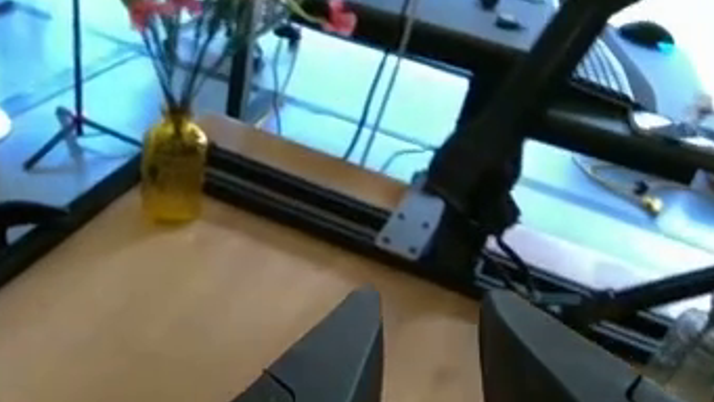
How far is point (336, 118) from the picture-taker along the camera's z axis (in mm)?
2788

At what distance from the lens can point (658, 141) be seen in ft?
3.32

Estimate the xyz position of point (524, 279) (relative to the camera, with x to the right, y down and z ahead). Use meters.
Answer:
(0.185, 0.087, 0.744)

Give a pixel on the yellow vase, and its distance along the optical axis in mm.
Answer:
(176, 168), 707 mm

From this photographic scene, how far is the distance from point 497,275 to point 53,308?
0.45 meters

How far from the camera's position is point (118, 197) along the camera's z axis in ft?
2.44

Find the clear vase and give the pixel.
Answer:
[698, 348]

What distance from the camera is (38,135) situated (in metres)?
2.29

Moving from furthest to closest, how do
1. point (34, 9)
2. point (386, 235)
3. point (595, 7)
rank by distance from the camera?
point (34, 9)
point (386, 235)
point (595, 7)

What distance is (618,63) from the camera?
121.9cm

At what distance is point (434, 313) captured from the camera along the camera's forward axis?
69.6 cm

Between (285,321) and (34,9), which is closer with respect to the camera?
(285,321)

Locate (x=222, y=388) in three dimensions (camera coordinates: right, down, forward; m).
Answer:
(-0.112, 0.157, 0.567)

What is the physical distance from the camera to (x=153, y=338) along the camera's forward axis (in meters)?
0.60

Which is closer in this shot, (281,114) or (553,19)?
(553,19)

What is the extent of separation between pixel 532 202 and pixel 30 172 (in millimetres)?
1781

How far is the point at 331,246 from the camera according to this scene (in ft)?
2.48

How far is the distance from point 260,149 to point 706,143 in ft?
2.21

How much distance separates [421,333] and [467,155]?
18.2 cm
